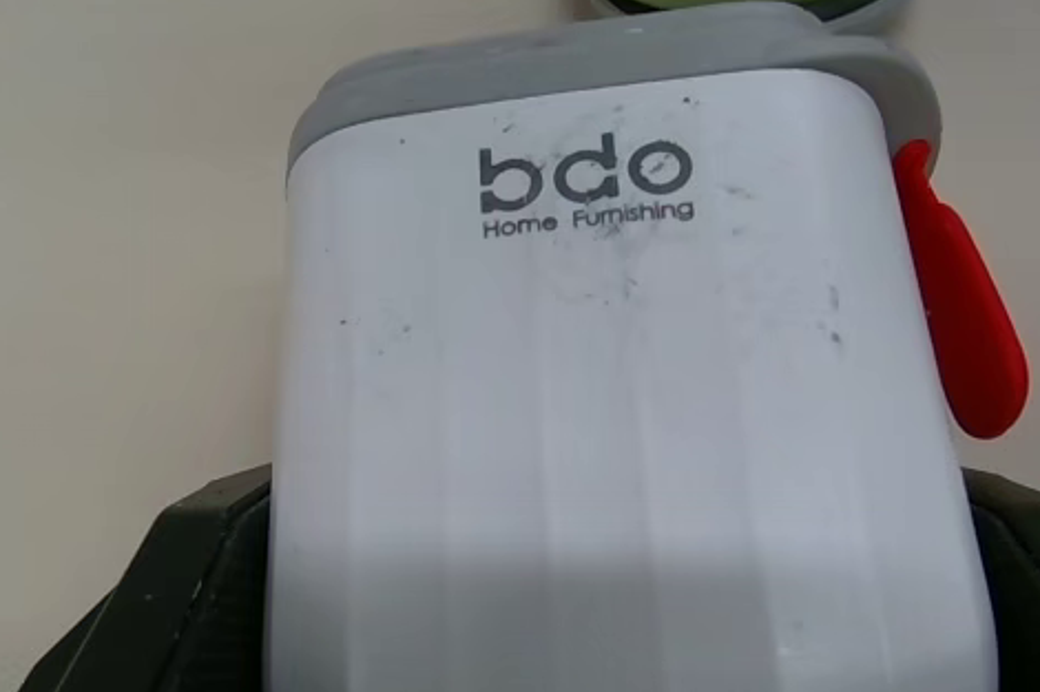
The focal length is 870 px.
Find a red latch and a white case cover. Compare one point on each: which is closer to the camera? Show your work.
Red latch: at (963, 312), depth ≈ 8.8 cm
White case cover: at (620, 460), depth ≈ 6.7 cm
Depths: 6.7 < 8.8
Closer: white case cover
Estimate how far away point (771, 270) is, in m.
0.07
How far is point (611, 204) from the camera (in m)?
0.08
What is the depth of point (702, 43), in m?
0.08
